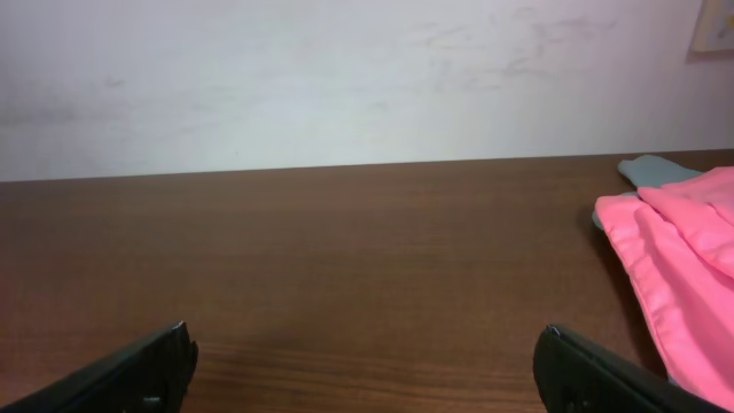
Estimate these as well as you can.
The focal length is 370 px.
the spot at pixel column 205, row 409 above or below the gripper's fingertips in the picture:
Below
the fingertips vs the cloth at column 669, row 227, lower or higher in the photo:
Lower
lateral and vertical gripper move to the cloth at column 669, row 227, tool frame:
Right by 11.0 in and down by 3.4 in
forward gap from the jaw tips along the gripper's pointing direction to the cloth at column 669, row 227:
9.0 in
